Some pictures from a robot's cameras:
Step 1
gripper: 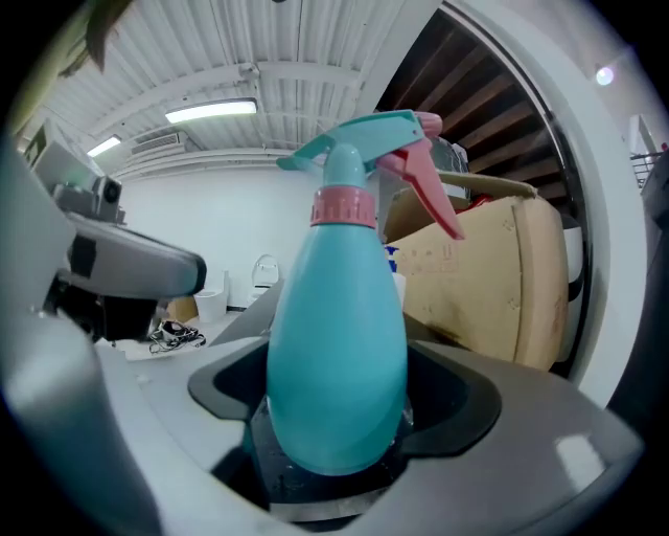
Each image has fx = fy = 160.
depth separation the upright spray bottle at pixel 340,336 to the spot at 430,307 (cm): 31.1
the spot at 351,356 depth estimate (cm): 6.0
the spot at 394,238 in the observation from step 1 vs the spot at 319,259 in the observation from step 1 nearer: spot at 319,259 in the observation from step 1
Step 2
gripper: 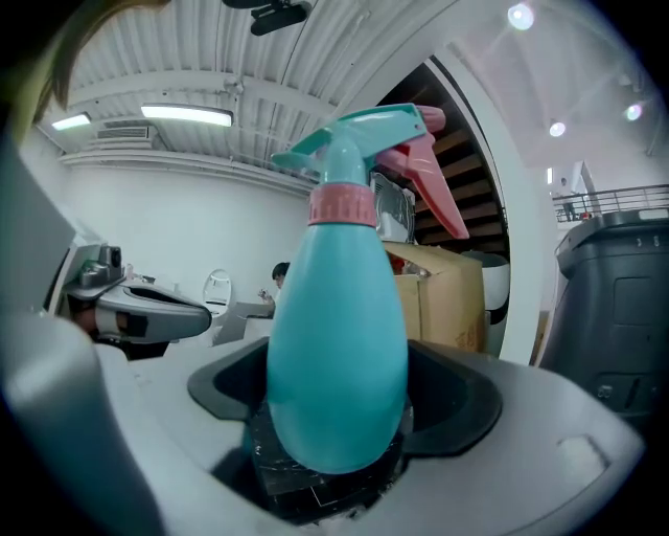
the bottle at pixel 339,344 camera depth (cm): 5.0
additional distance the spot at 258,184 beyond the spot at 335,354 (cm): 235.5
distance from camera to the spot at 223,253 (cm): 212.2
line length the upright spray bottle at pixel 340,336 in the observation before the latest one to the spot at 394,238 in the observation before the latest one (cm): 64.0
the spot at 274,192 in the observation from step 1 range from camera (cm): 238.9
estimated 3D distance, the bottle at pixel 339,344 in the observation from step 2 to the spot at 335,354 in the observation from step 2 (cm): 0.4
